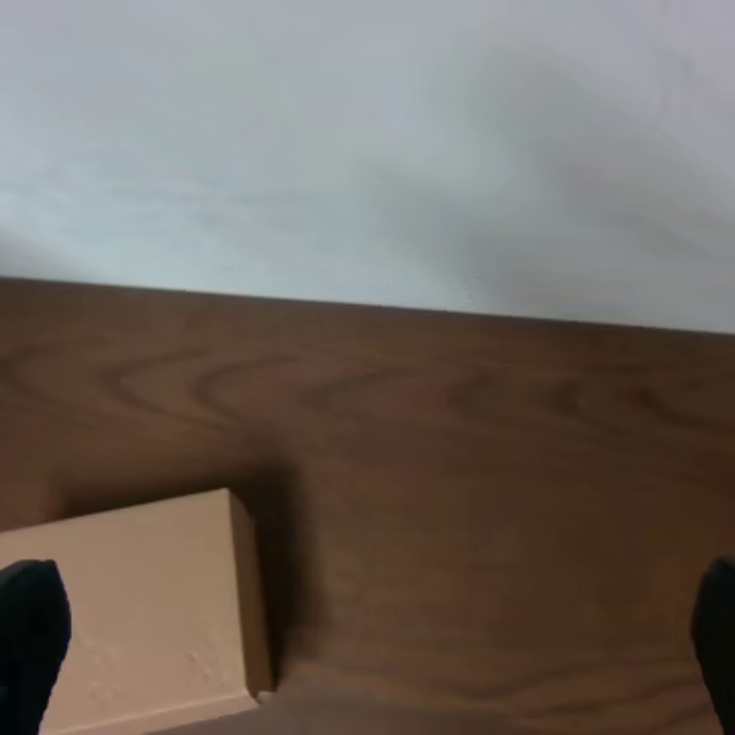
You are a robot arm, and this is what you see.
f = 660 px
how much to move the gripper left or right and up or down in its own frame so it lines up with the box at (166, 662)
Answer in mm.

Left by 134 mm; down by 273 mm

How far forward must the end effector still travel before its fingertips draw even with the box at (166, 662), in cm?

About 22.8 cm

